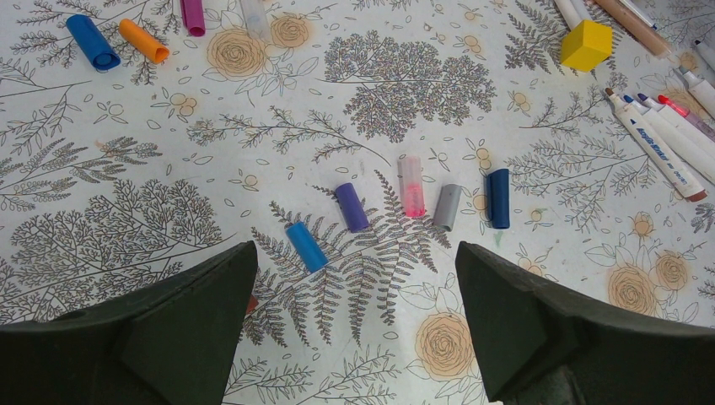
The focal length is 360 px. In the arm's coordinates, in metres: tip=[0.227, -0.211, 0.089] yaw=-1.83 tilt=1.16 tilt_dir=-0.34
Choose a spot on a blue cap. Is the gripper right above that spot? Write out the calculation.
Blue cap: pixel (314, 257)
Where the gripper would land: (330, 271)
Error right in the image ≈ -0.011 m
Error up in the image ≈ 0.007 m
Image right, in the arm's axes = (cos(yaw), sin(yaw)) = (cos(-1.83), sin(-1.83)) = (-0.256, -0.967)
Image up, in the arm's axes = (-sin(yaw), cos(yaw)) = (0.967, -0.256)
Move = error right * image right + error up * image up = -0.011 * (-0.256, -0.967) + 0.007 * (0.967, -0.256) = (0.010, 0.009) m
New position = tip + move = (0.227, -0.211) + (0.010, 0.009) = (0.237, -0.202) m
Distance to move = sqrt(0.010^2 + 0.009^2) = 0.013 m
Lined up (within 0.02 m)? 0.013 < 0.02, so yes
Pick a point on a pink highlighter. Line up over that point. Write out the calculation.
Pink highlighter: pixel (413, 197)
Where the gripper would land: (330, 271)
Error right in the image ≈ 0.052 m
Error up in the image ≈ 0.047 m
Image right, in the arm's axes = (cos(yaw), sin(yaw)) = (cos(-1.83), sin(-1.83)) = (-0.256, -0.967)
Image up, in the arm's axes = (-sin(yaw), cos(yaw)) = (0.967, -0.256)
Move = error right * image right + error up * image up = 0.052 * (-0.256, -0.967) + 0.047 * (0.967, -0.256) = (0.032, -0.062) m
New position = tip + move = (0.227, -0.211) + (0.032, -0.062) = (0.259, -0.273) m
Distance to move = sqrt(0.032^2 + (-0.062)^2) = 0.070 m
Lined up already (within 0.02 m)? 0.070 >= 0.02, so no
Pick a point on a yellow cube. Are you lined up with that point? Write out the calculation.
Yellow cube: pixel (587, 44)
Where the gripper would land: (330, 271)
Error right in the image ≈ 0.189 m
Error up in the image ≈ 0.173 m
Image right, in the arm's axes = (cos(yaw), sin(yaw)) = (cos(-1.83), sin(-1.83)) = (-0.256, -0.967)
Image up, in the arm's axes = (-sin(yaw), cos(yaw)) = (0.967, -0.256)
Move = error right * image right + error up * image up = 0.189 * (-0.256, -0.967) + 0.173 * (0.967, -0.256) = (0.119, -0.227) m
New position = tip + move = (0.227, -0.211) + (0.119, -0.227) = (0.346, -0.438) m
Distance to move = sqrt(0.119^2 + (-0.227)^2) = 0.256 m
Lined up (within 0.02 m)? 0.256 >= 0.02, so no
